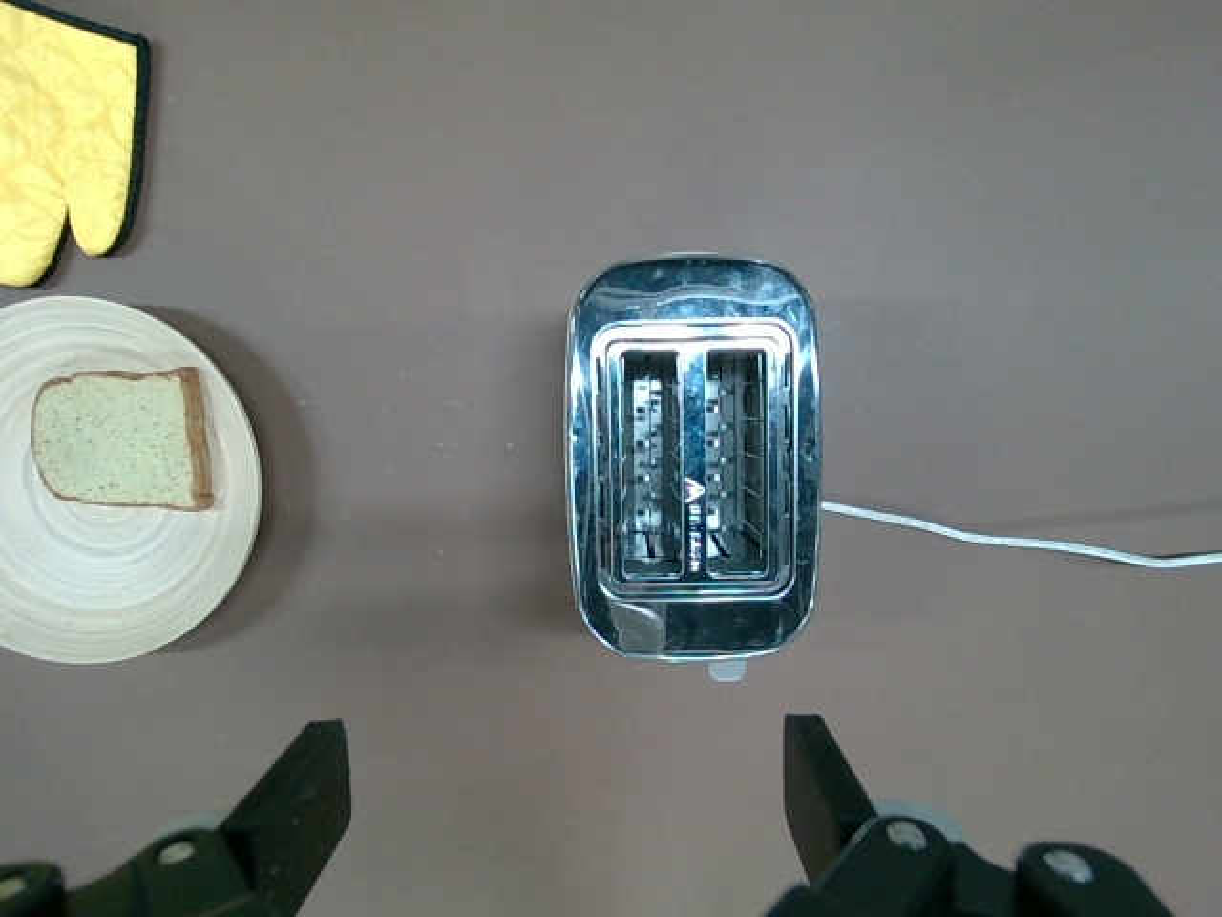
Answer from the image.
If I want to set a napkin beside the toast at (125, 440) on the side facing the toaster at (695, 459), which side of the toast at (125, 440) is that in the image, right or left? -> right
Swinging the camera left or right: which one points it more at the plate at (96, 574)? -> left
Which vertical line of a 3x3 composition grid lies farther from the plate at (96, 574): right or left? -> right
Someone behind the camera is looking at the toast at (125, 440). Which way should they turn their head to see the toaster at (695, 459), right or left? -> right
